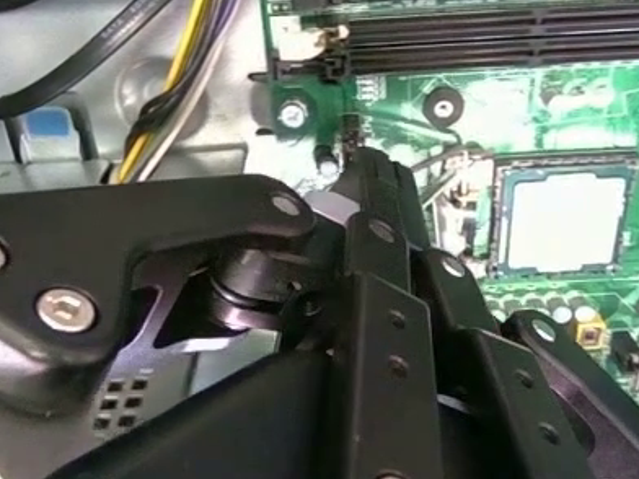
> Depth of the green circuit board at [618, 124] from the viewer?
18.8 cm
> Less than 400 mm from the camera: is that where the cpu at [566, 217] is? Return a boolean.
true
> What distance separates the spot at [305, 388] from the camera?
8.3 cm
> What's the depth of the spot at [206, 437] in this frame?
6.9 cm
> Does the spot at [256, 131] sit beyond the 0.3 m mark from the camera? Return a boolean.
false
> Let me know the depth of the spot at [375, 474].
6.5 cm
